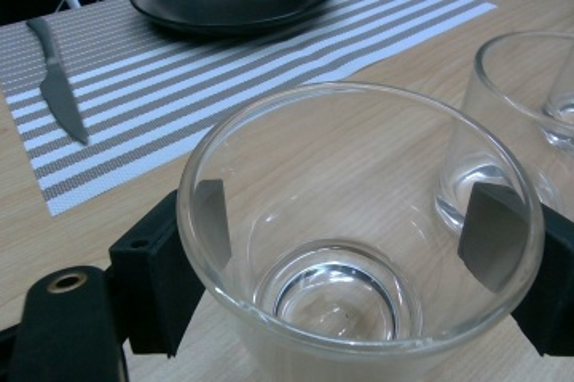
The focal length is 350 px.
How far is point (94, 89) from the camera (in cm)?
27.9
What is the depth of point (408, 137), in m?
0.112
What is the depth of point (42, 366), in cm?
4.6
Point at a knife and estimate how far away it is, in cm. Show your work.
Position in the image: (59, 86)
Edge pixels: (41, 88), (67, 78)
Apparent size = √((67 − 41)² + (88 − 78)²) = 28 px
Actual size ≈ 2.1 cm
Depth = focal length × actual size / apparent size = 350 × 2.1 / 28 = 26.2 cm
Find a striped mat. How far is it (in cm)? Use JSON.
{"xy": [212, 78], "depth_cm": 28.6}
